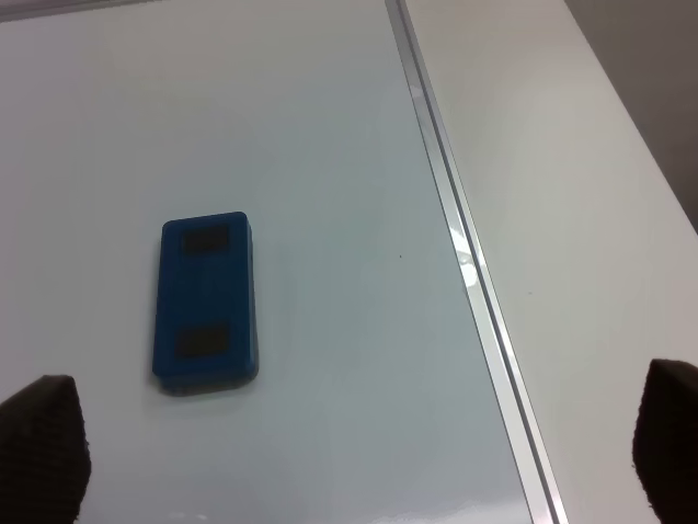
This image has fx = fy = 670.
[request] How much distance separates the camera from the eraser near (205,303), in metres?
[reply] ~0.379 metres
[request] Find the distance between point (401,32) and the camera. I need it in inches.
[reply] ~22.1 inches
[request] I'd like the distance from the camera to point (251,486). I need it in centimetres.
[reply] ~33.6 centimetres
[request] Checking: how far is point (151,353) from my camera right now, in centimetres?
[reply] ~38.3 centimetres
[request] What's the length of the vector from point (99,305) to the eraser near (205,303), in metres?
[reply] ~0.074 metres
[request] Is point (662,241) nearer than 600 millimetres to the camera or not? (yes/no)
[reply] Yes
